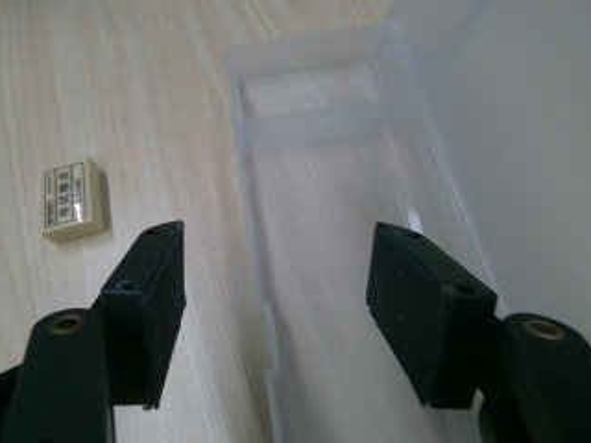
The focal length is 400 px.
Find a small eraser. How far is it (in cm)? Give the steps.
Position in the image: (72, 220)
Edges: (69, 162), (74, 239)
Span in pixels = √((74 − 69)² + (239 − 162)²) = 77 px
True span ≈ 3.3 cm
Distance from the camera = focal length × true span / span in pixels = 400 × 3.3 / 77 = 17.1 cm
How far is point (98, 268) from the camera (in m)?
0.165
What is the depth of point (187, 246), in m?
0.165
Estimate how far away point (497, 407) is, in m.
0.065
